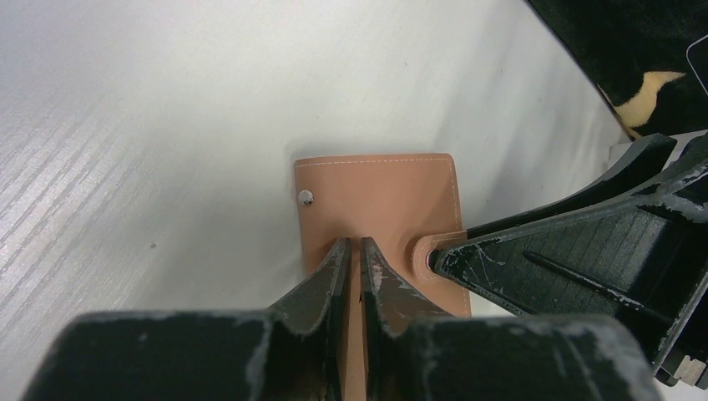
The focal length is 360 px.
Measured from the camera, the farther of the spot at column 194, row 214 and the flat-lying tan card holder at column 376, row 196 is the flat-lying tan card holder at column 376, row 196.
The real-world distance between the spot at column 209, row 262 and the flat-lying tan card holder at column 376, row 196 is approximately three inches.
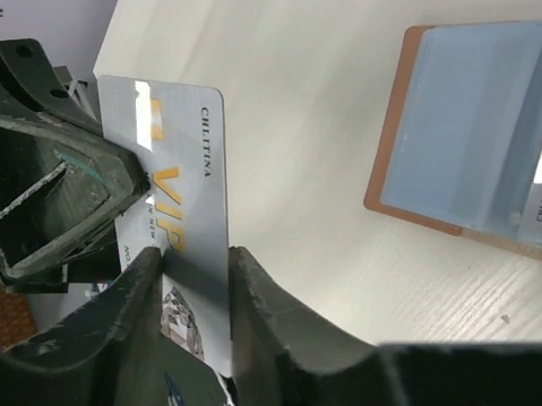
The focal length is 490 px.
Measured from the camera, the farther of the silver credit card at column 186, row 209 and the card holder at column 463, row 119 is the card holder.
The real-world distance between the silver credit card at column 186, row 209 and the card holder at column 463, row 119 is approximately seven inches.
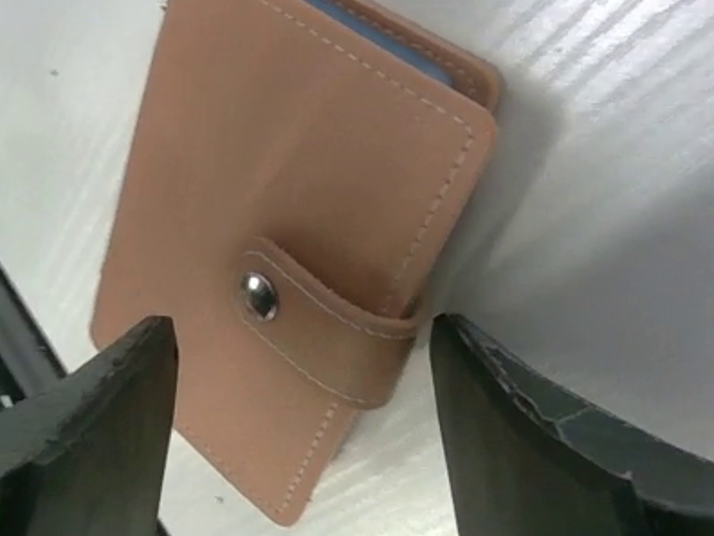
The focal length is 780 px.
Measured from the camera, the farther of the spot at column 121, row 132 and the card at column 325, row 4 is the spot at column 121, row 132.
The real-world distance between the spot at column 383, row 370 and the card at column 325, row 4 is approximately three inches.
